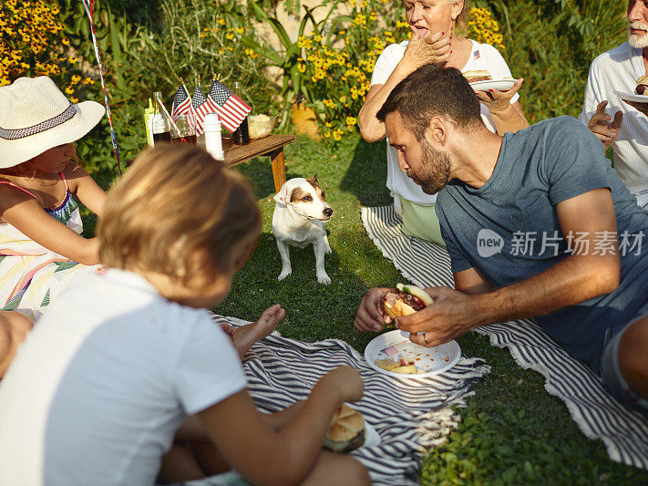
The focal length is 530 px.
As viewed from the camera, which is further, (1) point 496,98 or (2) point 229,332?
(1) point 496,98

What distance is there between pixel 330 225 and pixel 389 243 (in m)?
0.83

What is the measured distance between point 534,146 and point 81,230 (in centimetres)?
310

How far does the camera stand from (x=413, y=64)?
163 inches

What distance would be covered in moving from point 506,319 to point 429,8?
2806 millimetres

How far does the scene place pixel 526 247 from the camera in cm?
293

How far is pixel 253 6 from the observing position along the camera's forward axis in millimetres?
8621

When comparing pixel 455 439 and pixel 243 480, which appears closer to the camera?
pixel 243 480

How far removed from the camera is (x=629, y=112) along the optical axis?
164 inches

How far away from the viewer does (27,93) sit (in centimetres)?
323

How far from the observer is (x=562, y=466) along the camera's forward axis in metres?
2.26

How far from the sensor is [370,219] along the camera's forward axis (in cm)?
587

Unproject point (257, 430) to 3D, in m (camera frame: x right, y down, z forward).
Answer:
(-0.19, 0.55, 1.54)

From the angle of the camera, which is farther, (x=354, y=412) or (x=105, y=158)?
(x=105, y=158)

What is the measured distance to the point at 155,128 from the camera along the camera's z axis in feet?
15.5

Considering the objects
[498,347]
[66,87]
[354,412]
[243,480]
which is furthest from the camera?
[66,87]

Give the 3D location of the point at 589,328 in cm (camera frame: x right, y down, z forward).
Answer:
(141, 46, 284)

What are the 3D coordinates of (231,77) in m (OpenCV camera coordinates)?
(-1.49, -2.64, 8.43)

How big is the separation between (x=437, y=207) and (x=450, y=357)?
0.94 meters

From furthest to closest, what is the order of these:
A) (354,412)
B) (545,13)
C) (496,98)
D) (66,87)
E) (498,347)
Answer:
(545,13), (66,87), (496,98), (498,347), (354,412)

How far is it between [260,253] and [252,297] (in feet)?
2.92

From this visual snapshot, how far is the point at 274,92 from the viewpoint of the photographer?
9.09m

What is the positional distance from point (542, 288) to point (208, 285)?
5.59ft
